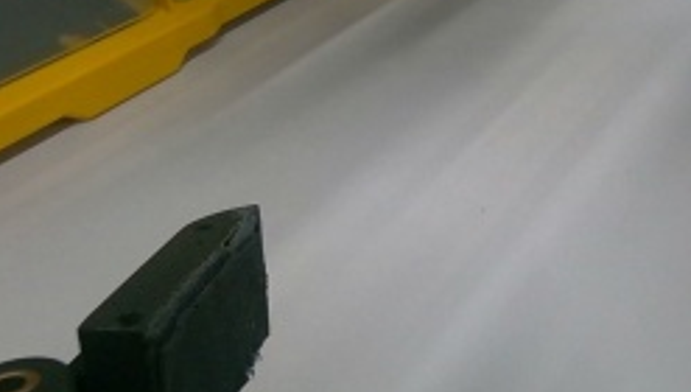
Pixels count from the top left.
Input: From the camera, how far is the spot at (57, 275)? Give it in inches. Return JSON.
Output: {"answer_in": 9.4}
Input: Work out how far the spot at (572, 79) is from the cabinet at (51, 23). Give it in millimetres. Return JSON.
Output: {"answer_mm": 245}
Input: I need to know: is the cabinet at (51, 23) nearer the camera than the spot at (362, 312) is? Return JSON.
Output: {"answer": false}
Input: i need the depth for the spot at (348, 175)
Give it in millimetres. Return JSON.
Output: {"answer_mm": 270}
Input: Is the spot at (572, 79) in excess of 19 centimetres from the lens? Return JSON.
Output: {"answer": true}
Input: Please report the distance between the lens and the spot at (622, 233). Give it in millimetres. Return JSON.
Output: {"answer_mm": 243}
